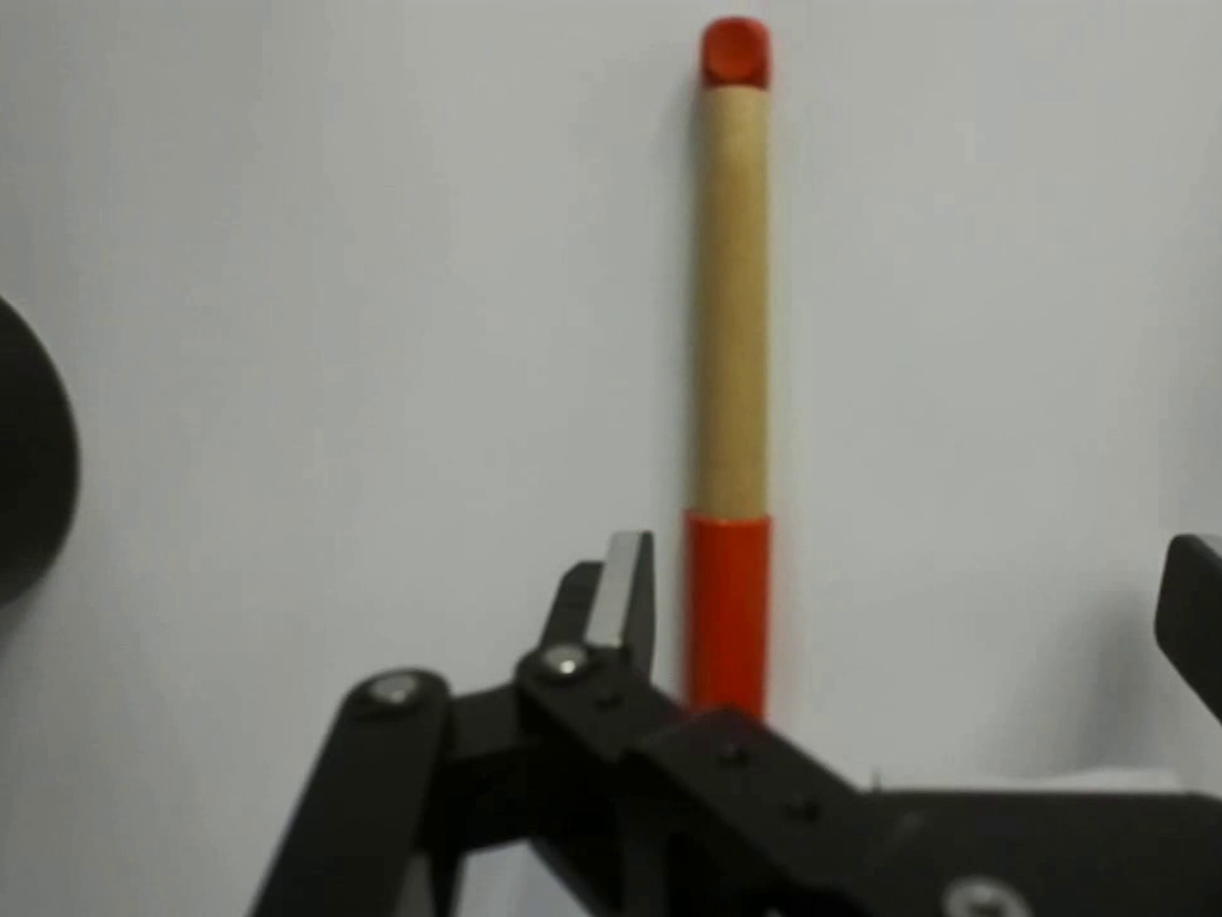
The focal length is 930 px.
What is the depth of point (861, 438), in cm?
18.7
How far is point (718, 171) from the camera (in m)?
0.168
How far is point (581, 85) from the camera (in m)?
0.186
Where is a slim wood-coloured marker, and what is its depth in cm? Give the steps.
Position in the image: (732, 307)
Edges: (693, 366), (769, 368)
Apparent span = √((769 − 693)² + (368 − 366)²) = 76 px
Real span ≈ 1.5 cm
Distance = focal length × real span / apparent span = 930 × 1.5 / 76 = 18.4 cm
